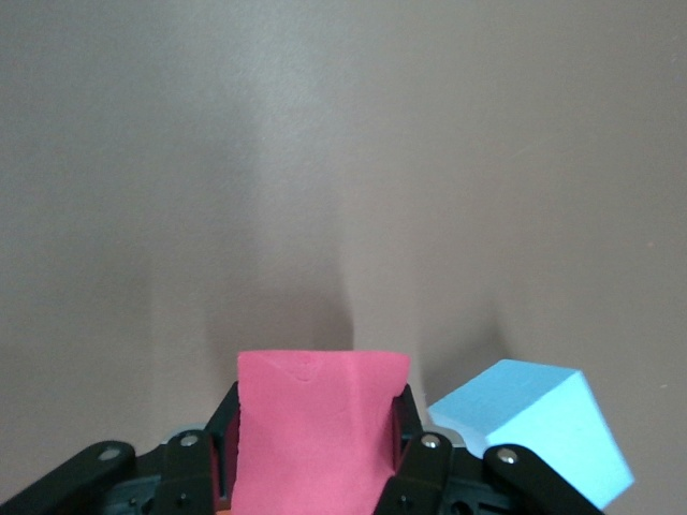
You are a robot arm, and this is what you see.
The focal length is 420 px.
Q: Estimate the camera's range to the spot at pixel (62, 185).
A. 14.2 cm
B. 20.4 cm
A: B.
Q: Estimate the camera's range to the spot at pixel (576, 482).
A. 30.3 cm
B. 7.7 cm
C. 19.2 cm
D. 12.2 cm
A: C.
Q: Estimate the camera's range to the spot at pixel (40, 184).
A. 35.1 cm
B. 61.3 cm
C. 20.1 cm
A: C.
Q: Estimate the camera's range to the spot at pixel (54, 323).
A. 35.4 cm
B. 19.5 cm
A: B.
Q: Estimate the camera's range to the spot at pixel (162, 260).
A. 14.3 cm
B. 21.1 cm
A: B.
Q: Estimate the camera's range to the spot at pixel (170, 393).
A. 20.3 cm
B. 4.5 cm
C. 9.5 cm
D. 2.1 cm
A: A.
